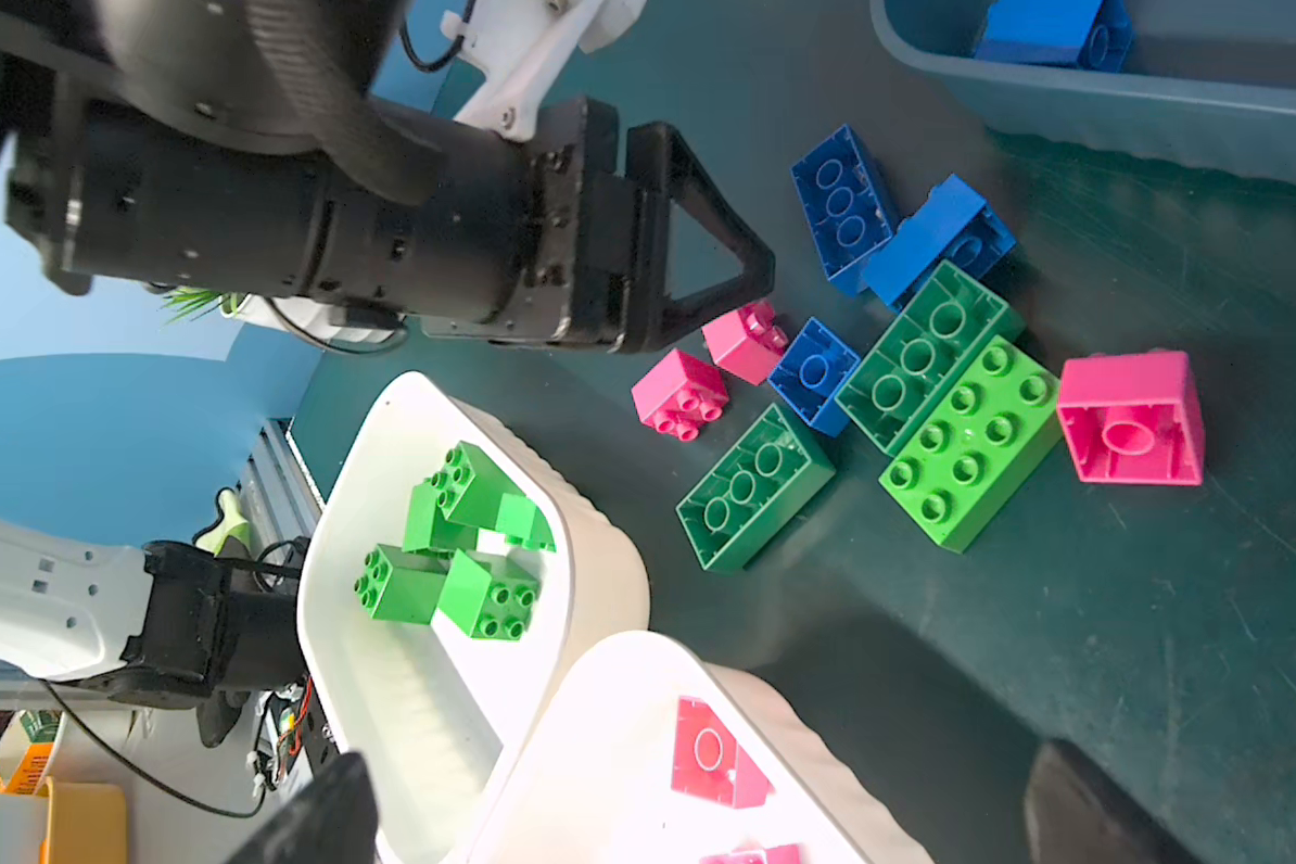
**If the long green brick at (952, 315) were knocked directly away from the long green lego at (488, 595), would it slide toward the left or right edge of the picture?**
Right.

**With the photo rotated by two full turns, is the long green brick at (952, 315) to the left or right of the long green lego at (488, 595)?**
Right.

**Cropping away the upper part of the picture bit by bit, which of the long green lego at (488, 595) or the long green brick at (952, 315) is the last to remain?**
The long green lego.

